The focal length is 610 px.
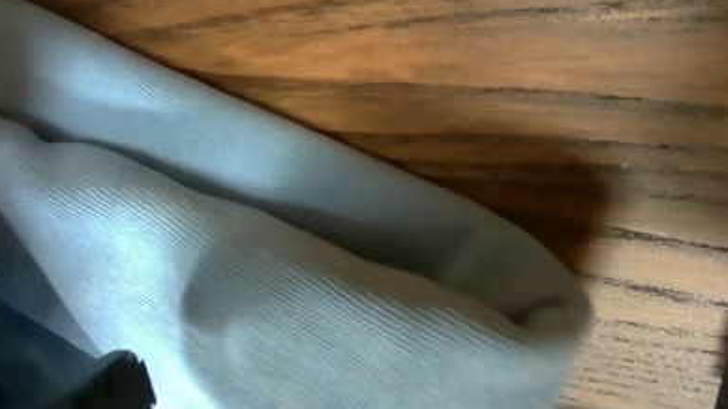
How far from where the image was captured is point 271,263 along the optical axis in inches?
4.20

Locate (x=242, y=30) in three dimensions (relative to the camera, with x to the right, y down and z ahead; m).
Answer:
(-0.022, -0.033, 0.115)

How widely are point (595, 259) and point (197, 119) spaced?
79mm

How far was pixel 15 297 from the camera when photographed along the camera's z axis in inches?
6.00

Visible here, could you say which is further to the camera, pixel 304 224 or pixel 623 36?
pixel 304 224

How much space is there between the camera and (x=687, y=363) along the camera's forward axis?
0.325ft

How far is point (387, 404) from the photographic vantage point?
0.10m

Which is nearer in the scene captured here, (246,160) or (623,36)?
(623,36)

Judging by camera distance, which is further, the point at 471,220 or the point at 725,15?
the point at 471,220

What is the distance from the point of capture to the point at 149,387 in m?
0.10

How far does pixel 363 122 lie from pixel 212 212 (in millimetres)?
32

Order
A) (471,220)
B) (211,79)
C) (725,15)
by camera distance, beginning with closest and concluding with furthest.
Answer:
(725,15), (471,220), (211,79)

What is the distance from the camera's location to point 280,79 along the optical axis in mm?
116

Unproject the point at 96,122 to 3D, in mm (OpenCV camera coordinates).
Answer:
(-55, -17, 133)

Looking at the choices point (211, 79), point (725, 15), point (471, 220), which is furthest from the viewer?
point (211, 79)

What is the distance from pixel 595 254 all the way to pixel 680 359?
2.3 centimetres

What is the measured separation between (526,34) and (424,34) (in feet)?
0.06

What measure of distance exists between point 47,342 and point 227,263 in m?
0.07

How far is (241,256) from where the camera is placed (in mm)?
110

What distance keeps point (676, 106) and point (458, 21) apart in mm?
35

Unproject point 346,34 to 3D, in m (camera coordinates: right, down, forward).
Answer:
(-0.003, -0.029, 0.105)

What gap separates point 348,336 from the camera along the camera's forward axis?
0.326ft

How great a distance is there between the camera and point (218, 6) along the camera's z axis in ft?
0.38
